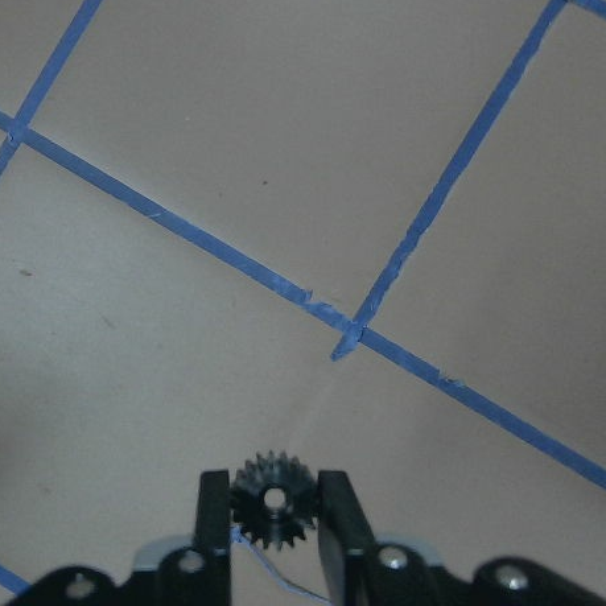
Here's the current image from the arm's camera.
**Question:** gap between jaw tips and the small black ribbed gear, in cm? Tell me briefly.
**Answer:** The fingertips are 1.7 centimeters from the small black ribbed gear.

